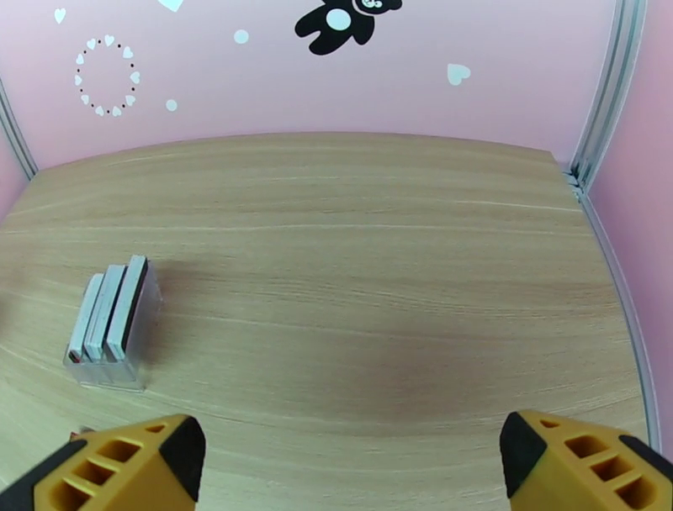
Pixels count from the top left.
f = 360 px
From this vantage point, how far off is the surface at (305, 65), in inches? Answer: The surface at (305, 65) sits about 16.9 in away.
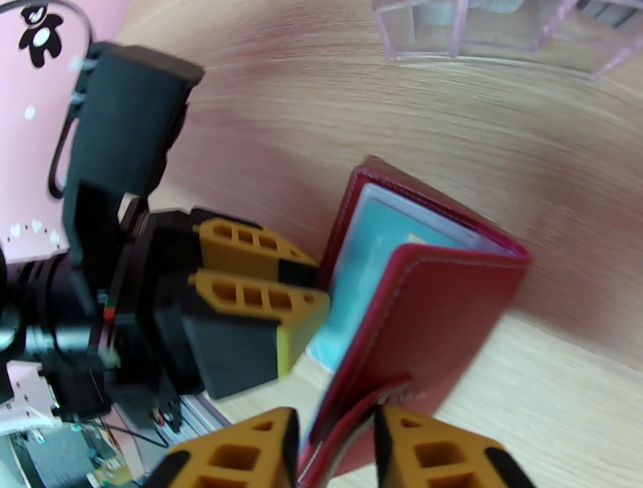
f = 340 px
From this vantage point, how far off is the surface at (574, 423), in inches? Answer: The surface at (574, 423) sits about 4.1 in away.
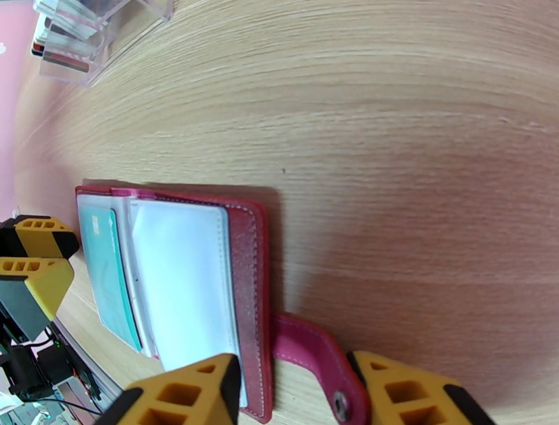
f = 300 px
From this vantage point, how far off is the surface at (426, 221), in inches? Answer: The surface at (426, 221) sits about 2.9 in away.
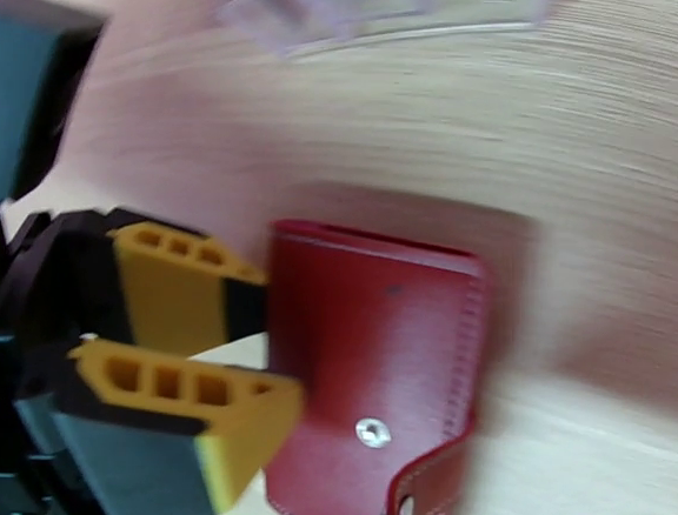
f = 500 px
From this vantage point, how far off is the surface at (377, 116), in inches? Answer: The surface at (377, 116) sits about 5.9 in away.
